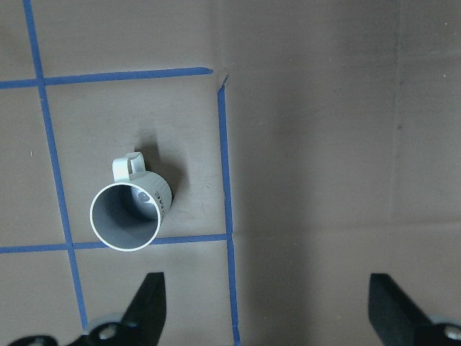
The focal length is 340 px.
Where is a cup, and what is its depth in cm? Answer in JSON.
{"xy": [128, 209], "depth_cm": 47.5}
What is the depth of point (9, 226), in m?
0.49
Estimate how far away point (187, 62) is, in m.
0.44
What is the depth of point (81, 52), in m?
0.43
